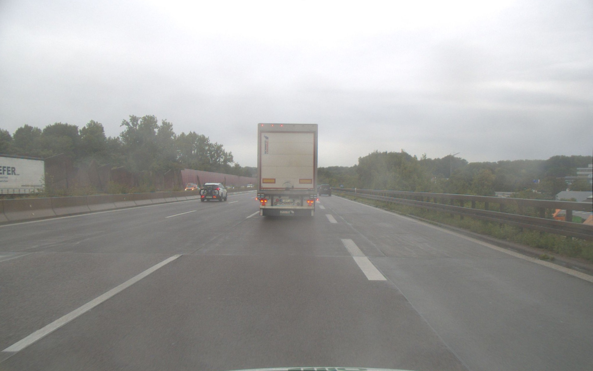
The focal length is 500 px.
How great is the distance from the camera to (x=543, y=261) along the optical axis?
399 inches

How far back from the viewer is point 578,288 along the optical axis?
24.8 ft

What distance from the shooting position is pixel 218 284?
7.56 meters

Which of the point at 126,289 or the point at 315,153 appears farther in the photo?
the point at 315,153

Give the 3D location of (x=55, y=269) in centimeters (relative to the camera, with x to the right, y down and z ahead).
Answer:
(-437, 147, 885)

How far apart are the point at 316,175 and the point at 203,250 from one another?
9.59 metres

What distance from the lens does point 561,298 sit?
6860 mm

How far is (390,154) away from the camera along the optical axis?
78.9m

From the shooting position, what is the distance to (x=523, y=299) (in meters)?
6.86

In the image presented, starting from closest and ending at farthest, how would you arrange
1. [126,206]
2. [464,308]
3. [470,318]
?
[470,318] < [464,308] < [126,206]

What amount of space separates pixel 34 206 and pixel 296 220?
10667 mm

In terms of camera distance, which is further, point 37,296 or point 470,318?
point 37,296

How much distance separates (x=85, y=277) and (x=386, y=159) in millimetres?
73215

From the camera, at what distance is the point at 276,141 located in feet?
67.3

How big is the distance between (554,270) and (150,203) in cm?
3036

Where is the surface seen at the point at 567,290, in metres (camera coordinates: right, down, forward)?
(3.94, 1.52, 7.39)

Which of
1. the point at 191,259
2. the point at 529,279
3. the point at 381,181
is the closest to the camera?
the point at 529,279

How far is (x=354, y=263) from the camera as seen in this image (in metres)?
9.65

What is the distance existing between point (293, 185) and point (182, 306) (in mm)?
14504

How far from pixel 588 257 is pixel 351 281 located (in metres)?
5.54

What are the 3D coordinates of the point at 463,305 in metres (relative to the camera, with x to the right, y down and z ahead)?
(2.07, 1.50, 6.36)

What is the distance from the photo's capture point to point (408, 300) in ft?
21.7

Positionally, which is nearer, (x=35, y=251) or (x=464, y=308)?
(x=464, y=308)
